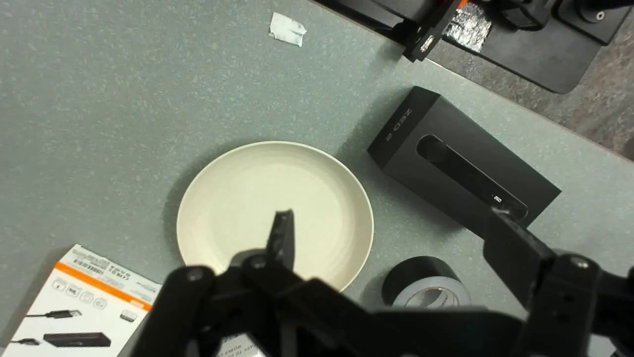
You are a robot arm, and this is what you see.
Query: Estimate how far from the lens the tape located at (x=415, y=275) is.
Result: About 0.50 m.
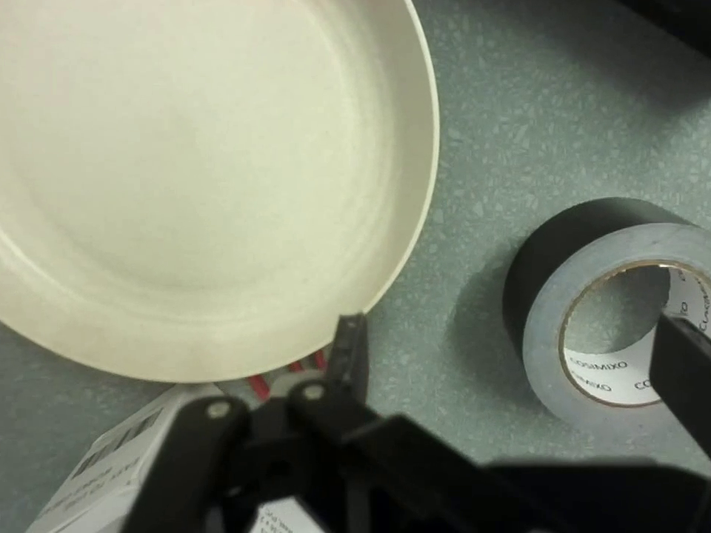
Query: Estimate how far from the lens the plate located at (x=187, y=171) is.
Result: About 0.29 m.
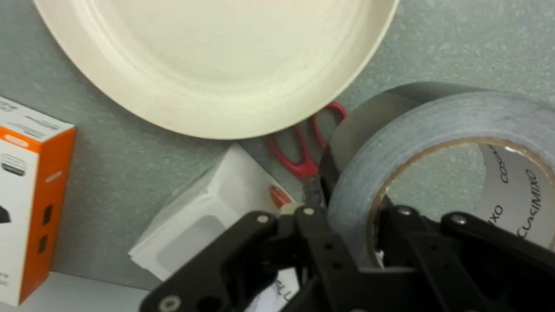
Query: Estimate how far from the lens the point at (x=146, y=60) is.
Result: About 0.26 m.
